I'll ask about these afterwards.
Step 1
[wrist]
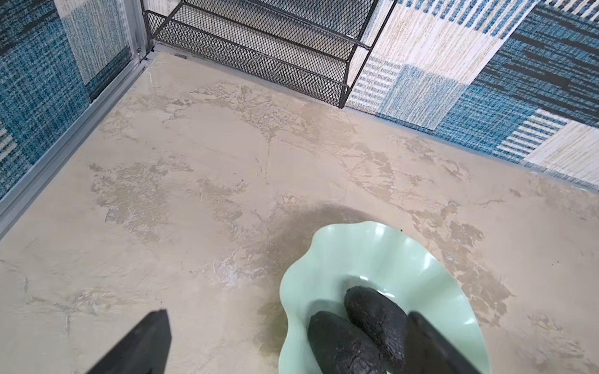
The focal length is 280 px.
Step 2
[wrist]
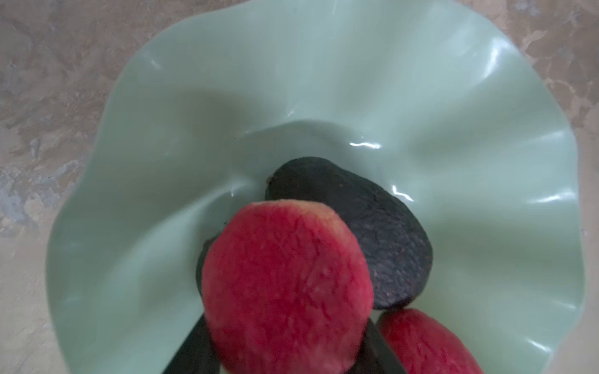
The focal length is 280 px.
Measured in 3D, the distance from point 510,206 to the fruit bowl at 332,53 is 0.120 metres.
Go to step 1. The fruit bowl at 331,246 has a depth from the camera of 0.352 metres.
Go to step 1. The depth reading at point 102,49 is 0.469 metres.
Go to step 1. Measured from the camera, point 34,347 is 0.267 metres away.
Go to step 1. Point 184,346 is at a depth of 0.301 metres.
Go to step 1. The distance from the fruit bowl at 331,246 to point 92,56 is 0.488 metres.
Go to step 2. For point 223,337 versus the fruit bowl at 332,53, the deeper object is the fruit bowl at 332,53.
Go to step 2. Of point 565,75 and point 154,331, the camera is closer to point 154,331.
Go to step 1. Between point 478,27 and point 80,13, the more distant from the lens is point 478,27.
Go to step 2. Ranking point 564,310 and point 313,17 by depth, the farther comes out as point 564,310.
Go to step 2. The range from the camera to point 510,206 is 0.155 metres.
